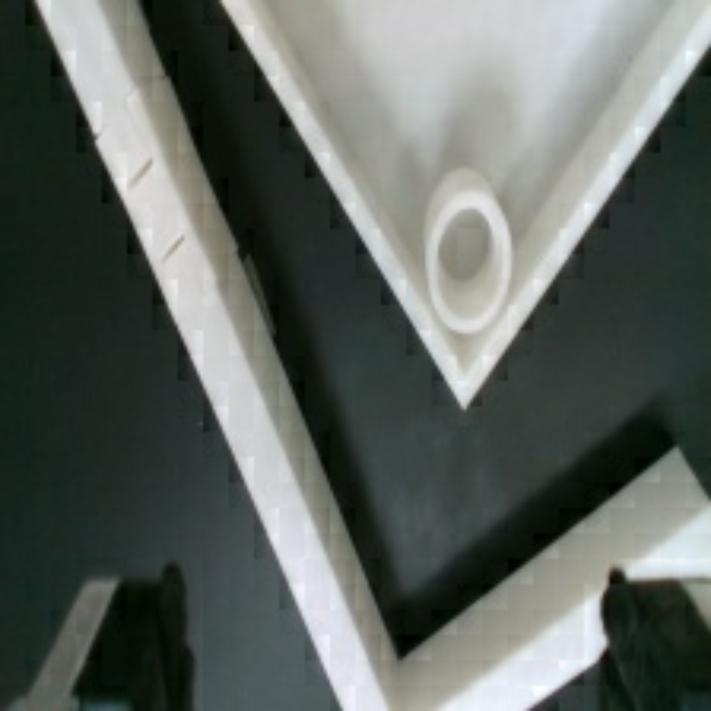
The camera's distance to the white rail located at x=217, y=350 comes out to 211 mm.
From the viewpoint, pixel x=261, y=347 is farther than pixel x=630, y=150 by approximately 44 mm.
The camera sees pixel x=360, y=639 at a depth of 238 mm.
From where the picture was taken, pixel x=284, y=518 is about 227 mm away.
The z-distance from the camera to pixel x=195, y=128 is 219 mm.
